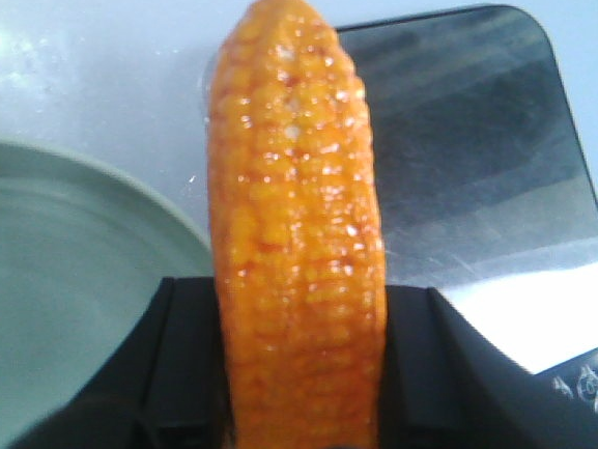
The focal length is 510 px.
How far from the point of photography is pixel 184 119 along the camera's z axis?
203 millimetres

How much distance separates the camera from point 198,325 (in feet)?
0.309

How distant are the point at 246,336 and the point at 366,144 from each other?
42 mm

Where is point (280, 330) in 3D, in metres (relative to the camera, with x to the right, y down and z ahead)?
(-0.003, 0.018, 0.089)

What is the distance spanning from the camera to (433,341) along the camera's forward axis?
9.3cm

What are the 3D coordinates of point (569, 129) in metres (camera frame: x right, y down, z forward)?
(0.111, -0.039, 0.208)

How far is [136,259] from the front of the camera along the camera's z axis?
7.16 inches

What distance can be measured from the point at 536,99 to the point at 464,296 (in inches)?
3.40

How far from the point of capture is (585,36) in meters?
0.267

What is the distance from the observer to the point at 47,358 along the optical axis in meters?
0.175

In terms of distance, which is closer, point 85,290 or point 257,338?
point 257,338

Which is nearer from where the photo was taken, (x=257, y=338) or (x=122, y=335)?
(x=257, y=338)

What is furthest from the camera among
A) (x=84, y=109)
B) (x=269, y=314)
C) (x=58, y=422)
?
(x=84, y=109)

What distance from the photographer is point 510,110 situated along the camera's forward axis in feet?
0.658

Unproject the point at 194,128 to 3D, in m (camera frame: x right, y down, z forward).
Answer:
(-0.042, -0.039, 0.204)

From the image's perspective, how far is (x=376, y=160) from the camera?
0.598 feet

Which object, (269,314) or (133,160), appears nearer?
(269,314)

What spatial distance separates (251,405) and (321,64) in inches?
2.49

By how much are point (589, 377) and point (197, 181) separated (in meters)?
0.179

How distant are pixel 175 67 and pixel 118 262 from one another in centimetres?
8.2

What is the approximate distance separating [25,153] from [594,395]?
234 millimetres

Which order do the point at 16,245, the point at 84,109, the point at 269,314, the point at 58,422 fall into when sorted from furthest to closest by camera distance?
1. the point at 84,109
2. the point at 16,245
3. the point at 269,314
4. the point at 58,422

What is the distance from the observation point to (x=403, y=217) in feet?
0.600
